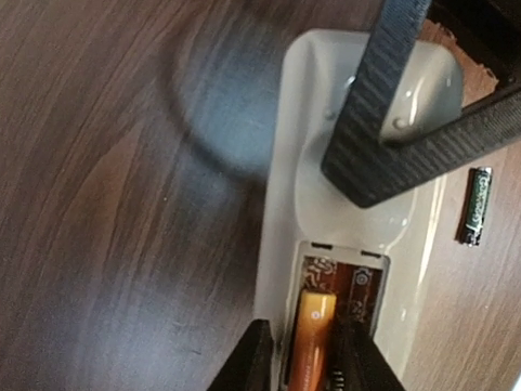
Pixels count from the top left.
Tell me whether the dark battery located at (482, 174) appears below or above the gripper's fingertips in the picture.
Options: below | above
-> above
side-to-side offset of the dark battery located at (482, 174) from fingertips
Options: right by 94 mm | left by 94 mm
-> right by 94 mm
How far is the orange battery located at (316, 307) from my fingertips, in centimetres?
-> 1.2 cm.
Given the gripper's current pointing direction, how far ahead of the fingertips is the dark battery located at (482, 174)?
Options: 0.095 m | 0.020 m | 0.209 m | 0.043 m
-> 0.095 m
